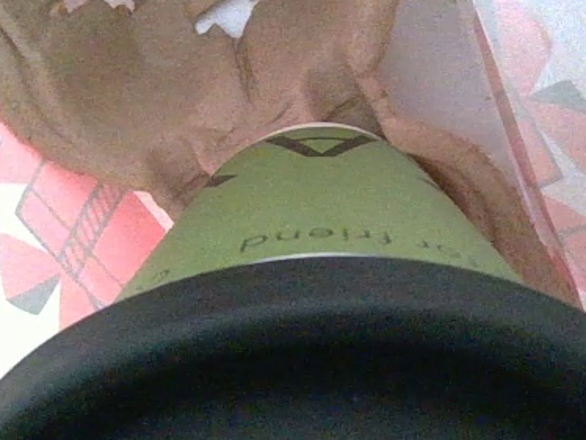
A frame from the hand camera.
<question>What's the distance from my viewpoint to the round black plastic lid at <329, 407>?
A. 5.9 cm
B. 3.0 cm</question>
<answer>A. 5.9 cm</answer>
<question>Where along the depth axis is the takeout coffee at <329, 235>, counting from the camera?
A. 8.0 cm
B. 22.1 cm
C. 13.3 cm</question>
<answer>A. 8.0 cm</answer>
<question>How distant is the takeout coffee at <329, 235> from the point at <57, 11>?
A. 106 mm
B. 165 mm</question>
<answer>A. 106 mm</answer>
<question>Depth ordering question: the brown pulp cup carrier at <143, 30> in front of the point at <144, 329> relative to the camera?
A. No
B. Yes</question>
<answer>A. No</answer>
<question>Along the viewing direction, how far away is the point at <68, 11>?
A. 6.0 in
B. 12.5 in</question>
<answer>A. 6.0 in</answer>
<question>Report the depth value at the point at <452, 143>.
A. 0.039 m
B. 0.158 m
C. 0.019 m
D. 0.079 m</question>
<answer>B. 0.158 m</answer>
